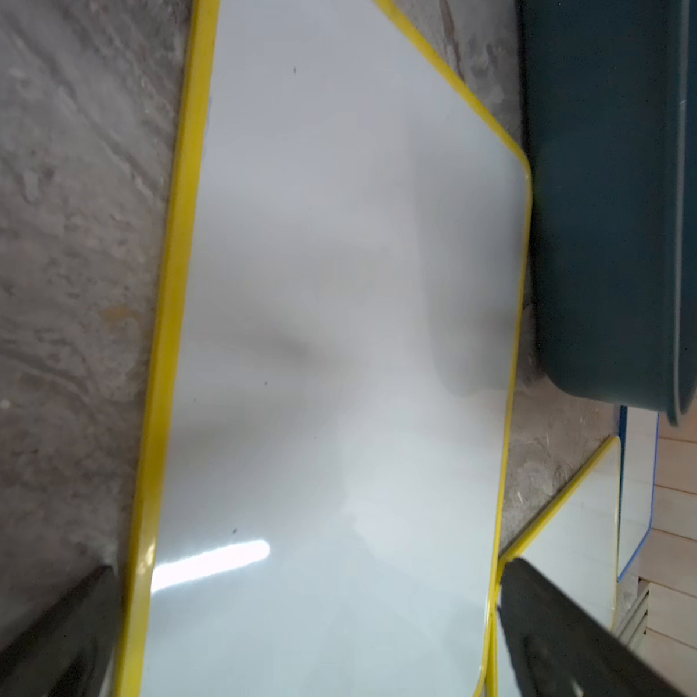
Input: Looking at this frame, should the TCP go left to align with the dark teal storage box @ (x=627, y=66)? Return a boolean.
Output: false
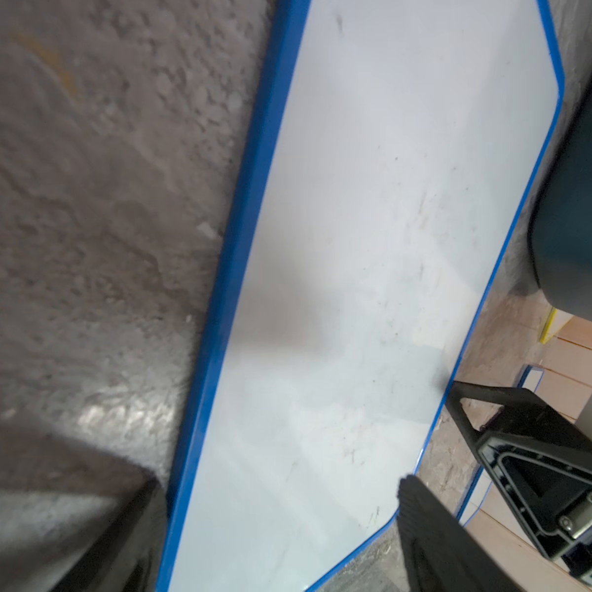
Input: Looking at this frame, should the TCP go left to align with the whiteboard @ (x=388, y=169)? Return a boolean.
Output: false
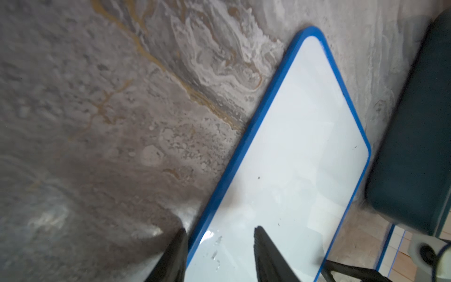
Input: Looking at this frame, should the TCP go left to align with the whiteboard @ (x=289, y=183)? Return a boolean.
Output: false
